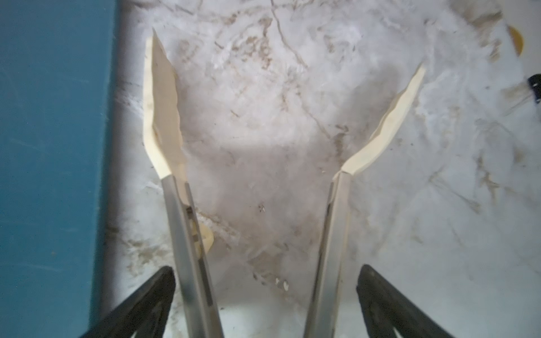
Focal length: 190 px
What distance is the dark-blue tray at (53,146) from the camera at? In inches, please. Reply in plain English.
The distance between the lens and the dark-blue tray at (53,146) is 4.7 inches.
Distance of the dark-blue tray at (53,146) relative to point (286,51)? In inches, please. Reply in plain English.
The 3D distance between point (286,51) and the dark-blue tray at (53,146) comes to 6.6 inches.
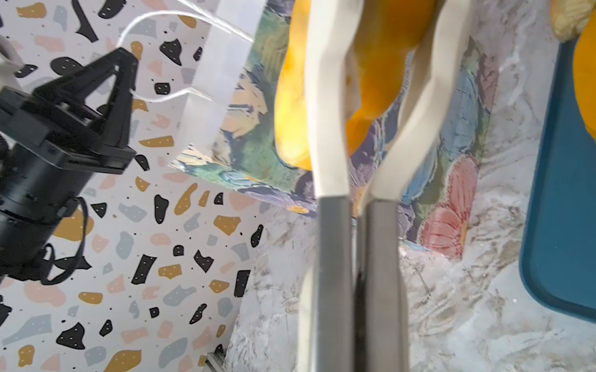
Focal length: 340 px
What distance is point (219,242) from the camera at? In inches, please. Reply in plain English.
The distance between the lens and point (219,242) is 29.8 inches.
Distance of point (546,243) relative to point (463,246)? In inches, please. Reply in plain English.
The 3D distance between point (463,246) and point (546,243) comes to 3.2 inches.
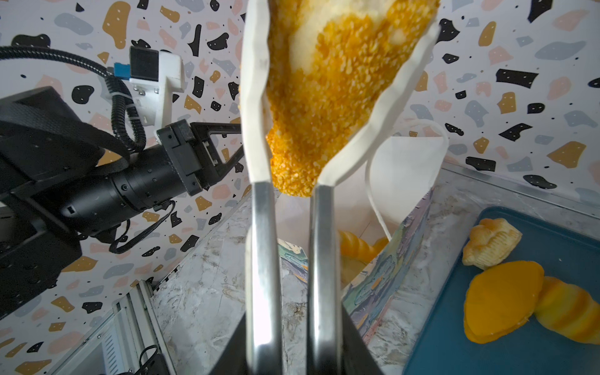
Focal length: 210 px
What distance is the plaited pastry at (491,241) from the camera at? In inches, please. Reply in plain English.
The distance between the lens and the plaited pastry at (491,241) is 12.9 inches.
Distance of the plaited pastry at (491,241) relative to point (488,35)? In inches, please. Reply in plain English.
The 3D distance between point (488,35) and the plaited pastry at (491,241) comes to 12.5 inches.
